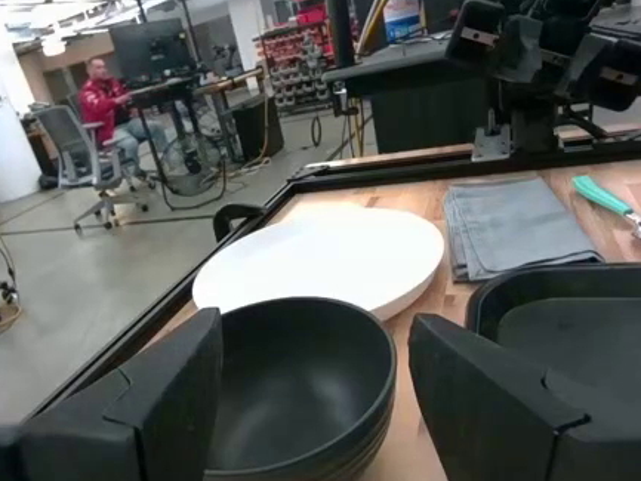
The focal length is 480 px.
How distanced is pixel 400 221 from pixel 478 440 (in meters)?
0.500

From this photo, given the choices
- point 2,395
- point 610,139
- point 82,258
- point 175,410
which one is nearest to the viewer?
point 175,410

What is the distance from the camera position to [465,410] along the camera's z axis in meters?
0.082

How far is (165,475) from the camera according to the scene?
0.212 ft

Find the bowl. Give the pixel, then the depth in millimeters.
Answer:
(298, 382), 315 millimeters

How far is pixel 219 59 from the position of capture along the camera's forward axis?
4290mm

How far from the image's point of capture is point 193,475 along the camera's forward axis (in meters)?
0.078

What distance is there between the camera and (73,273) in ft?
8.789

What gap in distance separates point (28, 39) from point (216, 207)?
3074mm

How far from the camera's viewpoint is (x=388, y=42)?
1.251 meters

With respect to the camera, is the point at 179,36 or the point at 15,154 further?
the point at 15,154

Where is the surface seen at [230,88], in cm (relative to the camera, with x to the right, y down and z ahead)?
(-74.0, -124.0, 385.2)

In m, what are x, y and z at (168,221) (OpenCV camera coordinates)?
(-1.014, -0.128, 3.097)

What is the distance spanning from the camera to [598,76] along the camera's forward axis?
47.5cm

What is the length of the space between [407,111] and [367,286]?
2311 millimetres

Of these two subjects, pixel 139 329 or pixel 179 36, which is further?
pixel 179 36

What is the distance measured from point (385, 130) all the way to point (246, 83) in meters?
1.703

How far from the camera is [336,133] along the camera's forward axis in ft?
12.970
